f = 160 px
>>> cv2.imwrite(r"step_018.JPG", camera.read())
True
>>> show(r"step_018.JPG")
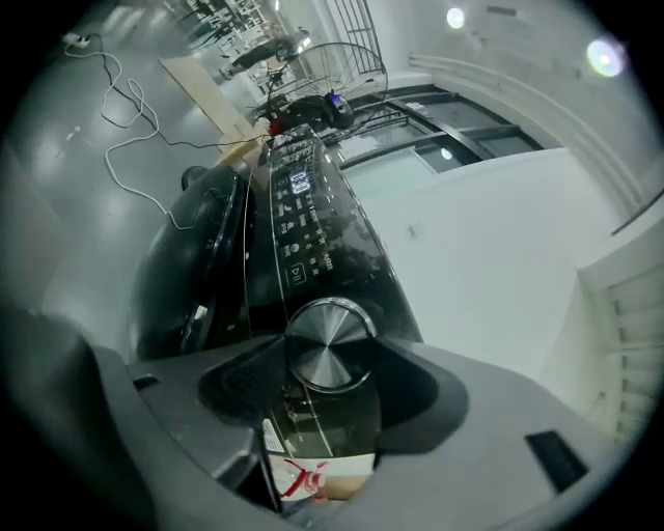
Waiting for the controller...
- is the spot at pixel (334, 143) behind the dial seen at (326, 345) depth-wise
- yes
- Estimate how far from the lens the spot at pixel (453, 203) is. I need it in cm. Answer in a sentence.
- In this image, the depth of the spot at pixel (453, 203) is roughly 85.1 cm.
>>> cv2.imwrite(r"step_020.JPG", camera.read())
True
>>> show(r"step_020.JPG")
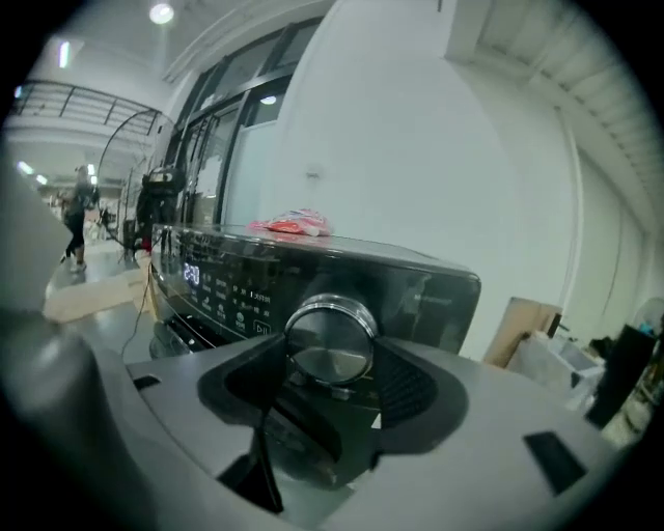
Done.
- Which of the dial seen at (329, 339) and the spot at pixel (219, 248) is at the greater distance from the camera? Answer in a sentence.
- When the dial seen at (329, 339) and the spot at pixel (219, 248) are compared by camera distance, the farther is the spot at pixel (219, 248).
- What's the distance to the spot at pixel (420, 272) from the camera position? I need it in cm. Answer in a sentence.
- The camera is separated from the spot at pixel (420, 272) by 8.9 cm.
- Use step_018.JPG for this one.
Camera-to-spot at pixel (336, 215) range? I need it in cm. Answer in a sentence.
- The z-distance from the camera to the spot at pixel (336, 215) is 14.4 cm.
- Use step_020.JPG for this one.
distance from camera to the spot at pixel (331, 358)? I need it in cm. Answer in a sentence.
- Measured from the camera, the spot at pixel (331, 358) is 8.6 cm away.
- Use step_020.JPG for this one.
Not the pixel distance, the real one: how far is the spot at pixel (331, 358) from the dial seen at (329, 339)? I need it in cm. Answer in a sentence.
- The direct distance between the spot at pixel (331, 358) and the dial seen at (329, 339) works out to 1.3 cm.
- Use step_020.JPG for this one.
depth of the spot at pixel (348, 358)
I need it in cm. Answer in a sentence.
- The camera is separated from the spot at pixel (348, 358) by 8.4 cm.
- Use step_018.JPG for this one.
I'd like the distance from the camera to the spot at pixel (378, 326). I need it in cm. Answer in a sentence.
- The depth at the spot at pixel (378, 326) is 10.0 cm.
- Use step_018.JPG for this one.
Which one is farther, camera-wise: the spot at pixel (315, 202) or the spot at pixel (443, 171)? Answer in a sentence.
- Seen from the camera, of the spot at pixel (315, 202) and the spot at pixel (443, 171) the further one is the spot at pixel (443, 171).
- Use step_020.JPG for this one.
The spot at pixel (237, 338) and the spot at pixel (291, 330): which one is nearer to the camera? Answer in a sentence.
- Checking the spot at pixel (237, 338) against the spot at pixel (291, 330), the one with less depth is the spot at pixel (291, 330).
